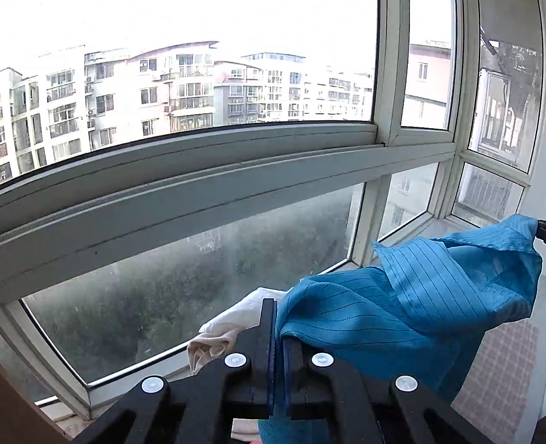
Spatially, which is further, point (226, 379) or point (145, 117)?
point (145, 117)

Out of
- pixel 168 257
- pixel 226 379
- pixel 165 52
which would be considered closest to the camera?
pixel 226 379

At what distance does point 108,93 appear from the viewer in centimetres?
31.9

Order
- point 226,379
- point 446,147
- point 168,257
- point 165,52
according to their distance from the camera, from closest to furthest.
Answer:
1. point 226,379
2. point 165,52
3. point 168,257
4. point 446,147

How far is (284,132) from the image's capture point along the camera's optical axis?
20.28 inches

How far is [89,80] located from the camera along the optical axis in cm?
28.8

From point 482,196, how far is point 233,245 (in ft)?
4.672

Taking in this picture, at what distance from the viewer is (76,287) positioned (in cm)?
36.8

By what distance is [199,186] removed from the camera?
379 mm

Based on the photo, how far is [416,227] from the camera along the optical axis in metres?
1.186

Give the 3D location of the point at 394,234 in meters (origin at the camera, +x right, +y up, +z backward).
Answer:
(0.537, -0.053, -1.103)

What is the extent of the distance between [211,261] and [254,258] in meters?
0.116

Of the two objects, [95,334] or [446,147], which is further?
[446,147]

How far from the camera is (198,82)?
1.323 feet

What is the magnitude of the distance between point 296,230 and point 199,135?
360 mm

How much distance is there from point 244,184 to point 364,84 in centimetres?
48.9

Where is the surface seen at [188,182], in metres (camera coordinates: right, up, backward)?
(-0.120, 0.057, -0.366)

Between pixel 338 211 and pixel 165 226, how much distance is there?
536 mm

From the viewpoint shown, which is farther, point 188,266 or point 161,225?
point 188,266

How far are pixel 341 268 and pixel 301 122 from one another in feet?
1.736

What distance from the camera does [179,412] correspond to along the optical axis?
0.066m

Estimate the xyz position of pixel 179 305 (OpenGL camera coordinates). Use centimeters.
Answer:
(-20.4, -18.0, -54.1)

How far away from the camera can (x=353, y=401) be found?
0.203 feet
